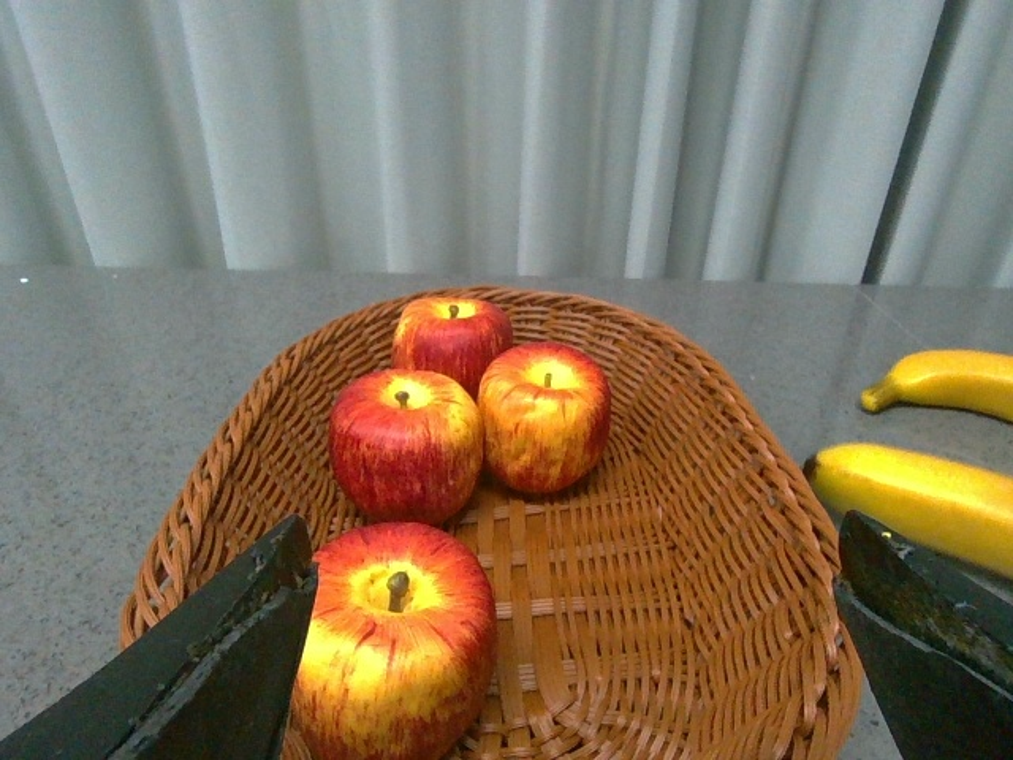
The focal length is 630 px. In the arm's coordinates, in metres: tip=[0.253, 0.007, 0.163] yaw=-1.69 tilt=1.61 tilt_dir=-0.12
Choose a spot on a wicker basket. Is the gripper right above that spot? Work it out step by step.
Wicker basket: pixel (744, 461)
Going straight down, the gripper lands: below the image
Gap right in the image ≈ 0.097 m
Gap up in the image ≈ 0.146 m
Image right, in the arm's axes = (cos(yaw), sin(yaw)) = (cos(-1.69), sin(-1.69)) = (-0.119, -0.993)
Image up, in the arm's axes = (-sin(yaw), cos(yaw)) = (0.993, -0.119)
Move = gap right × image right + gap up × image up = 0.097 × (-0.119, -0.993) + 0.146 × (0.993, -0.119) = (0.133, -0.114) m
Goal = tip + move = (0.253, 0.007) + (0.133, -0.114) = (0.386, -0.107) m
Distance to move = √(0.133² + (-0.114)²) = 0.175 m
Lined up (within 0.02 m)? 0.175 ≥ 0.02, so no
